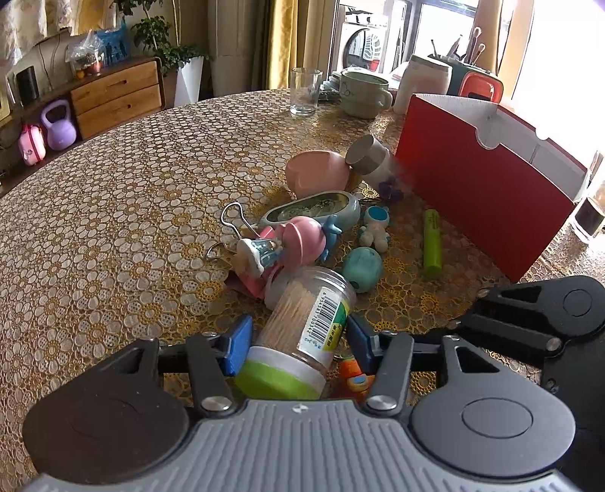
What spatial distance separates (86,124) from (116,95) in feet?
0.689

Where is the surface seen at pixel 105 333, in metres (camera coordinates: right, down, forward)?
(-0.141, 0.059, 0.164)

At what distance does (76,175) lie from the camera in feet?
0.976

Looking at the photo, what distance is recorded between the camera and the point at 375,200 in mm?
282

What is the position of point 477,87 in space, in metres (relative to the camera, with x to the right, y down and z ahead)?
(0.402, -0.371, 0.468)

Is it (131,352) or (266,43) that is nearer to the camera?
(131,352)

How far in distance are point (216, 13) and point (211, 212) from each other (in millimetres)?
1646

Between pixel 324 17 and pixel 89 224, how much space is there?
1.712 meters

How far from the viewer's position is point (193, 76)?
52.68 inches

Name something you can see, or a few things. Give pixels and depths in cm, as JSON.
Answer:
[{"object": "toothpick jar", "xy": [303, 333], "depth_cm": 13.6}]

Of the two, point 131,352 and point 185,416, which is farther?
point 131,352

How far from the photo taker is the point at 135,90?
1113 mm

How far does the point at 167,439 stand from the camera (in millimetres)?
44

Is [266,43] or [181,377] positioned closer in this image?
[181,377]

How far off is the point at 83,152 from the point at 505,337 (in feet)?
1.805

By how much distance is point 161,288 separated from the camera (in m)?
0.197

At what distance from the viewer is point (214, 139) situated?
1.189 ft

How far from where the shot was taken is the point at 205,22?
1.226 m
